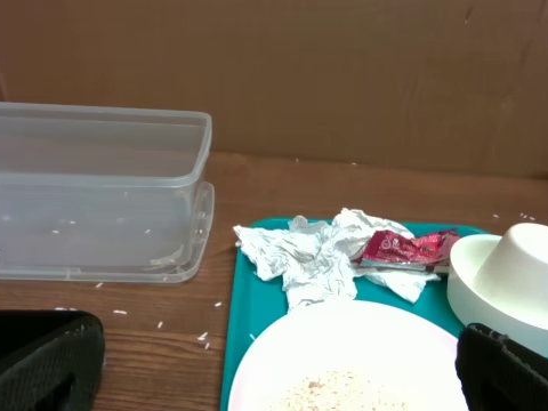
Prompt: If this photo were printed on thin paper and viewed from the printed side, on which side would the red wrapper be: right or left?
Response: right

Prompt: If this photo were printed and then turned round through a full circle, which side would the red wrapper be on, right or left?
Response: right

